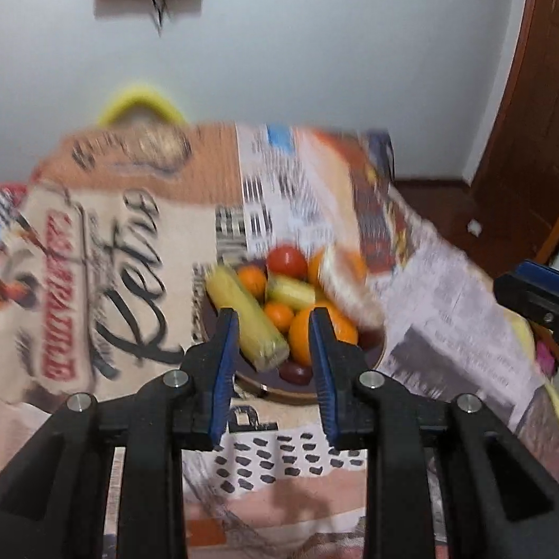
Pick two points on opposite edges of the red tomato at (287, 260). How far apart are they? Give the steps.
Real span ≈ 4.6 cm
Endpoints: (266, 256), (307, 265)
Span in the image = √((307 - 266)² + (265 - 256)²) = 42 px
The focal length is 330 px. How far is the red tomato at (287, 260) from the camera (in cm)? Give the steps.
Depth = focal length × real span / span in the image = 330 × 4.6 / 42 = 36.1 cm
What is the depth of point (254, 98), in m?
1.312
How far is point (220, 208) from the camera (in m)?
0.486
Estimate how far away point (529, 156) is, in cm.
152.5
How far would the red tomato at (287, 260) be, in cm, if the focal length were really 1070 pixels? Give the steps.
Depth = focal length × real span / span in the image = 1070 × 4.6 / 42 = 117.2 cm
